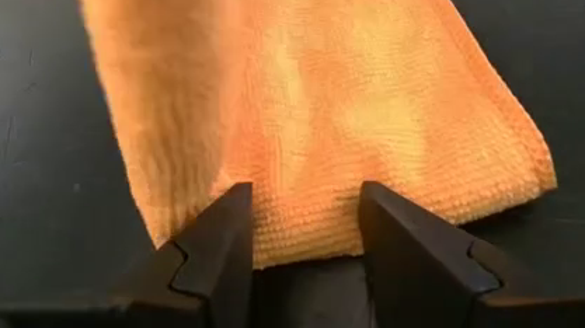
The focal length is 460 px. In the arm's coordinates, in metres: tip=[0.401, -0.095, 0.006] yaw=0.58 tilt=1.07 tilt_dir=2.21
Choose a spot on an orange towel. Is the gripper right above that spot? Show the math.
Orange towel: at (299, 77)
Going straight down, the gripper lands at: (310, 212)
Offset right in the picture ≈ 0.000 m
Offset up in the picture ≈ 0.047 m
Picture right, in the arm's axes = (cos(yaw), sin(yaw)) = (cos(0.58), sin(0.58)) = (0.836, 0.548)
Picture up, in the arm's axes = (-sin(yaw), cos(yaw)) = (-0.548, 0.836)
Move = offset right × picture right + offset up × picture up = 0.000 × (0.836, 0.548) + 0.047 × (-0.548, 0.836) = (-0.026, 0.039) m
New position = tip + move = (0.401, -0.095) + (-0.026, 0.039) = (0.375, -0.056) m
Length of the move = √((-0.026)² + 0.039²) = 0.047 m
Lined up (within 0.02 m)? 0.047 ≥ 0.02, so no
